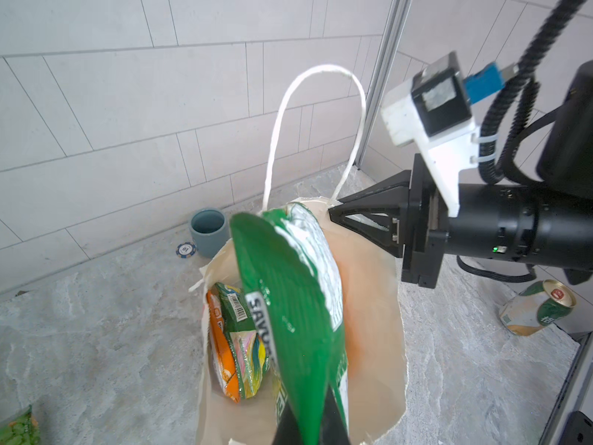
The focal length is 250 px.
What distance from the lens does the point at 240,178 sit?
67.7cm

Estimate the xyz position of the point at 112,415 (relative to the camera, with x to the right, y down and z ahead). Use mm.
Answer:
(-266, 262, 357)

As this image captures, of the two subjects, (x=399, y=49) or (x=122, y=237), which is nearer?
(x=122, y=237)

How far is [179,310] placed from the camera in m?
0.472

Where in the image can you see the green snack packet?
[293, 308]

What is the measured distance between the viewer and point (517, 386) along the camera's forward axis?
1.397ft

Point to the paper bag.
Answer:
[370, 315]

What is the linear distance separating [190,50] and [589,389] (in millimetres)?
913

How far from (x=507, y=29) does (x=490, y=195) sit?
0.538 m

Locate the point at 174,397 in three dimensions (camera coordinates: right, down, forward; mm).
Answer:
(-186, 251, 377)

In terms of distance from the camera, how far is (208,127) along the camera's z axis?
0.549m

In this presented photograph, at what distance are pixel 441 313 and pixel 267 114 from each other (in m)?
0.578

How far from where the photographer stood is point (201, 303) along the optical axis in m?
0.484

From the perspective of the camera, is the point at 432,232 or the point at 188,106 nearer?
the point at 432,232

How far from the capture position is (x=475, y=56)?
55.3 centimetres

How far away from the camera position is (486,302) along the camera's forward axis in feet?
1.767

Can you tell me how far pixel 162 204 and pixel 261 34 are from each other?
1.294 feet

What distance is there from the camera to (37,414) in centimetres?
35.3

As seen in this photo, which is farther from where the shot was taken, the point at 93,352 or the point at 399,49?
the point at 399,49
